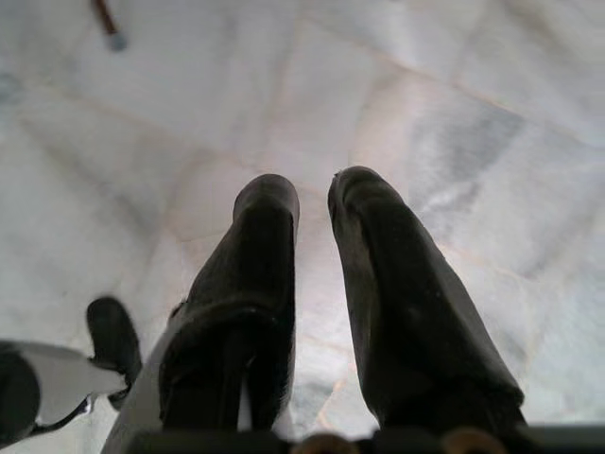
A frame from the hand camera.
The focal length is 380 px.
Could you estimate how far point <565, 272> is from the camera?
675 mm
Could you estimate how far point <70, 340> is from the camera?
660 mm
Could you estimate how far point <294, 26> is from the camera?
637 mm
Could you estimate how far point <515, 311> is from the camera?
680 mm
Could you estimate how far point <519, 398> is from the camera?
81 mm
